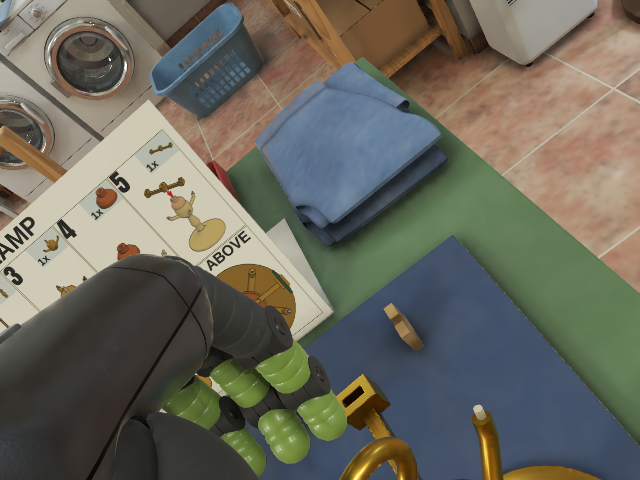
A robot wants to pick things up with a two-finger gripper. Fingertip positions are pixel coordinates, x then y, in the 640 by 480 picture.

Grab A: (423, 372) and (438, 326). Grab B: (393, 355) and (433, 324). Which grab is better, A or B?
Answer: B

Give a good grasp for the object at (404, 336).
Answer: [[399, 349], [427, 329]]

